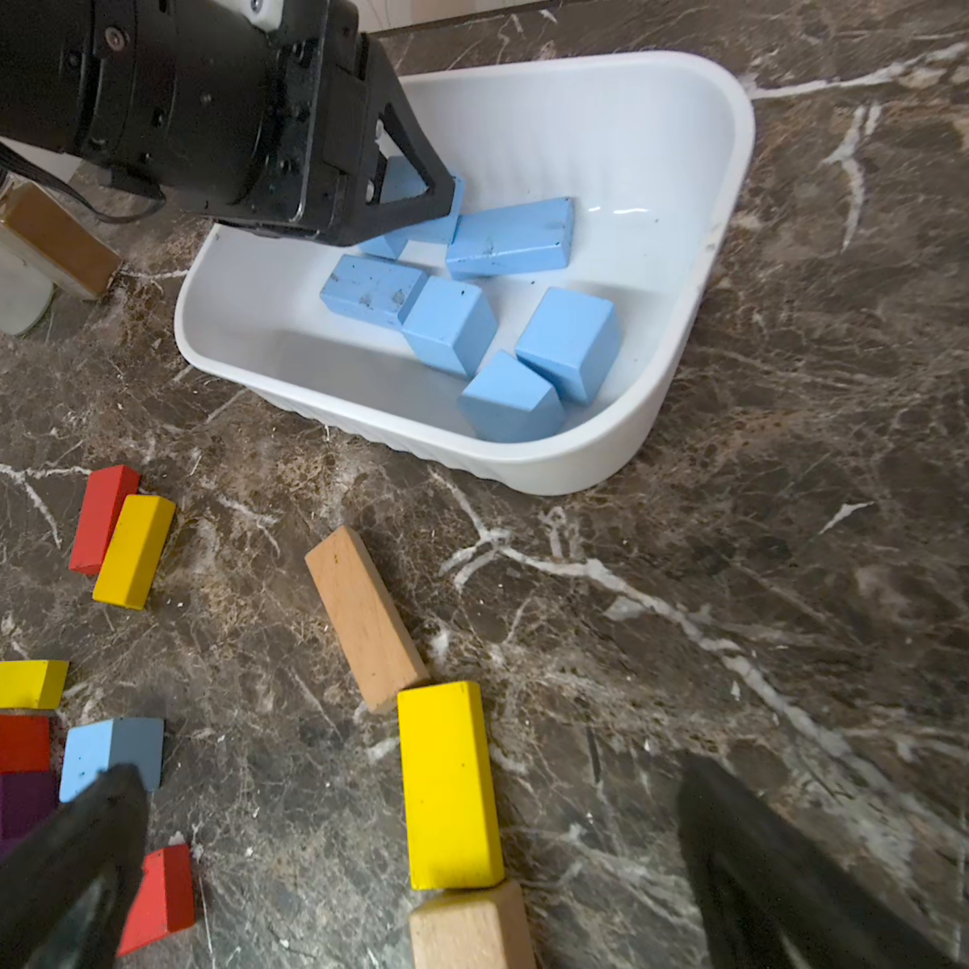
What distance lies between the white tub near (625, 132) and the tips of the gripper in centimeters?
Answer: 24.9 cm.
How much further along its pointing direction must the tool tip go to reach the level of the yellow bar near (146, 516) in centimeters?
Answer: 20.7 cm.
What distance is the red bar near (114, 482) from the robot's fingertips in centimeters?
Answer: 30.5 cm.
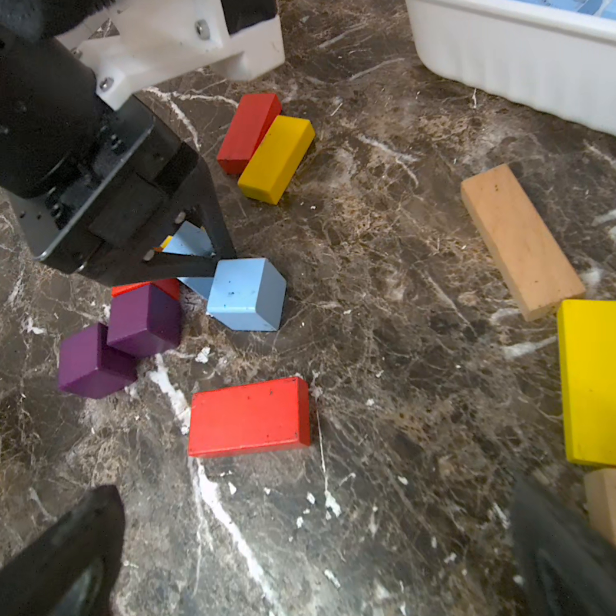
What distance lies between the purple cube near (96, 369) and the tips of the gripper in centimeters?
Answer: 17.6 cm.
How much further along its pointing direction must the tool tip go to reach the level of the red bar near (245, 418) in centimeters?
Answer: 8.2 cm.
What distance is the yellow bar near (277, 158) from the robot's fingertips in centimeters?
Answer: 21.3 cm.
